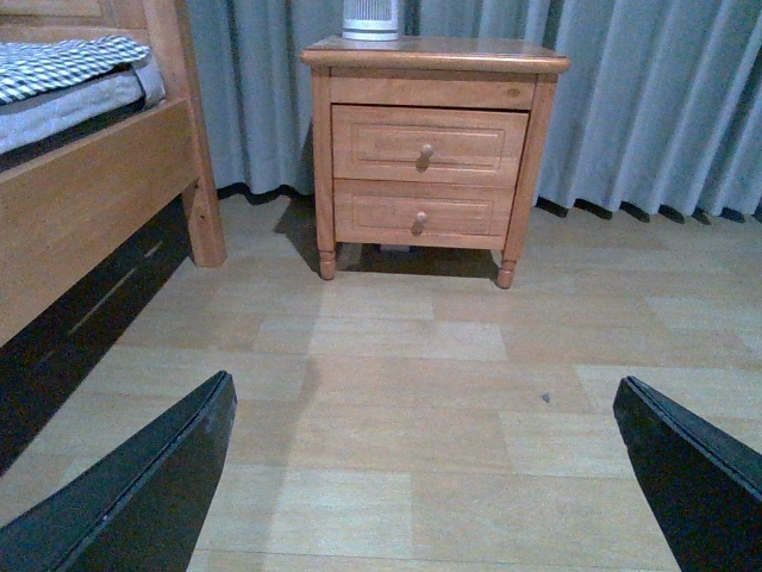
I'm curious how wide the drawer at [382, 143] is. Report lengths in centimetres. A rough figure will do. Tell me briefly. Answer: The drawer at [382, 143] is approximately 13cm in width.
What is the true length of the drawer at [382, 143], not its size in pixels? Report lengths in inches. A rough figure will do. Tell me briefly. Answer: The length of the drawer at [382, 143] is about 14in.
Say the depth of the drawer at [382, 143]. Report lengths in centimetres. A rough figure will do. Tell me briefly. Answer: Looking through the camera, the drawer at [382, 143] is about 89cm away.
